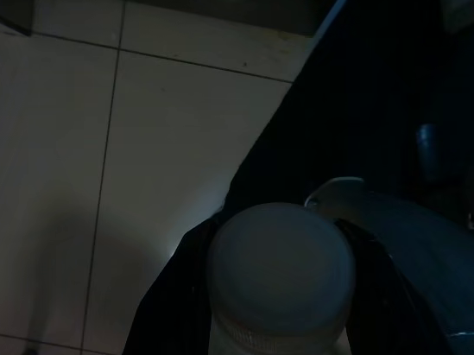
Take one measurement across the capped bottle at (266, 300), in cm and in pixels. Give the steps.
Real span: about 3.3 cm
Edge pixels: (209, 300), (351, 300)
Span in pixels = 351 - 209 = 142 px
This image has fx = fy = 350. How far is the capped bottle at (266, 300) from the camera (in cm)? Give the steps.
Depth = focal length * real span / span in pixels = 350 * 3.3 / 142 = 8.1 cm
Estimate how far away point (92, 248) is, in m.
0.70
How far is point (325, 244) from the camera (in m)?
0.09
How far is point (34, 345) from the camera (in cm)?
74.3
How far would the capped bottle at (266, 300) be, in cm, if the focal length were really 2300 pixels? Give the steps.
Depth = focal length * real span / span in pixels = 2300 * 3.3 / 142 = 53.5 cm
